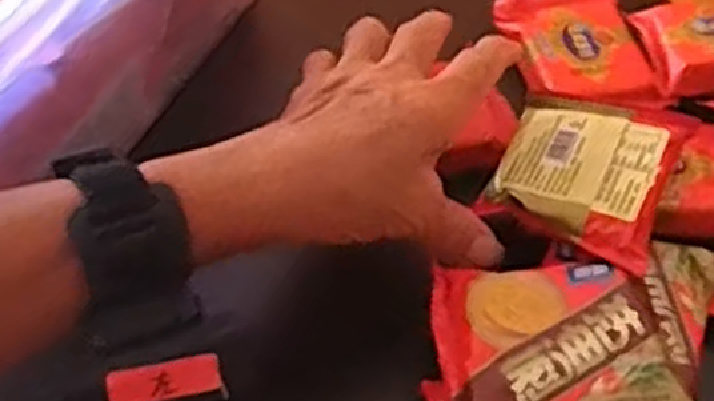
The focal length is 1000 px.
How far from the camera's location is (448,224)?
400 mm

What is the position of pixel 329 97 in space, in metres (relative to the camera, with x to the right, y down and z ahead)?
(-0.011, -0.040, 0.392)

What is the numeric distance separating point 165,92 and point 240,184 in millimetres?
161

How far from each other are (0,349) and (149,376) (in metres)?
0.050

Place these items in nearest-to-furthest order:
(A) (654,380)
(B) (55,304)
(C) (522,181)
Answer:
(B) (55,304), (A) (654,380), (C) (522,181)

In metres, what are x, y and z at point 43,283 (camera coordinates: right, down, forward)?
(-0.099, 0.026, 0.317)

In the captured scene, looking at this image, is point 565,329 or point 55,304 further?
point 565,329

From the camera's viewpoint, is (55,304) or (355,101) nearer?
(55,304)

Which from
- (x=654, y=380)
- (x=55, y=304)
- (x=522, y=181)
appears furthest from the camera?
(x=522, y=181)

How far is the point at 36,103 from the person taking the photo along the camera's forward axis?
0.371m

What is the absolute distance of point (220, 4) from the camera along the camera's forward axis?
1.667 feet

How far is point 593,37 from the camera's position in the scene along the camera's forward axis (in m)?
0.510

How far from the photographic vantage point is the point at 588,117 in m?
0.455

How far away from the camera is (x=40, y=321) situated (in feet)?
1.066

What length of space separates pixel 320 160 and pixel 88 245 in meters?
0.085

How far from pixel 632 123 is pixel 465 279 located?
0.114 meters

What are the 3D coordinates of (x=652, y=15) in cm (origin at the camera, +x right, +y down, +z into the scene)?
(15.2, -9.5, 51.9)

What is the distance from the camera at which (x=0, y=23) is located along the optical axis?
0.318 metres

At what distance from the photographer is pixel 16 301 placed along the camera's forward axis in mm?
315

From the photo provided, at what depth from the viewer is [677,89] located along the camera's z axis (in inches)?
18.85

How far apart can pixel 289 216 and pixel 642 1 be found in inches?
11.10

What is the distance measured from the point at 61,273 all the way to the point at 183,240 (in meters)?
0.041
